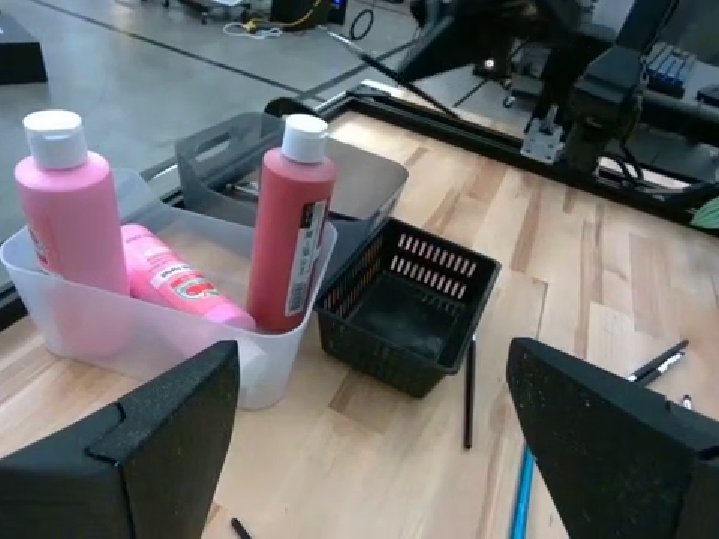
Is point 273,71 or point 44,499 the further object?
point 273,71

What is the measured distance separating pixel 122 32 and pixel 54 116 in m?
4.126

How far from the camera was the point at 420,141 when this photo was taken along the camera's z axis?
30.25 inches

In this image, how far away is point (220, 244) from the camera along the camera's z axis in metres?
0.425

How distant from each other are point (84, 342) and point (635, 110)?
71.0 centimetres

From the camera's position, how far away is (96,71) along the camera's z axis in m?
2.968

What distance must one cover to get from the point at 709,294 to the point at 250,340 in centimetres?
54.6

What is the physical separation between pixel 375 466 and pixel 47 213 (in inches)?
9.67

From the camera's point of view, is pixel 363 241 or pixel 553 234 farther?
pixel 553 234

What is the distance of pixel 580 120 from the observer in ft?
2.299

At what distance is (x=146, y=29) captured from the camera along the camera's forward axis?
3.710m

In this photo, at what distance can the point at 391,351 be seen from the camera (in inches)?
13.16

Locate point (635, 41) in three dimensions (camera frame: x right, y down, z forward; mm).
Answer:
(342, -284, 621)

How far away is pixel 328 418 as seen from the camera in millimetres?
333

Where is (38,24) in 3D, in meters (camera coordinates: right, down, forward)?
(-2.331, -1.777, 3.362)

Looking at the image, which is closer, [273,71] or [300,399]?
[300,399]

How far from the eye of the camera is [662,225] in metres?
0.690
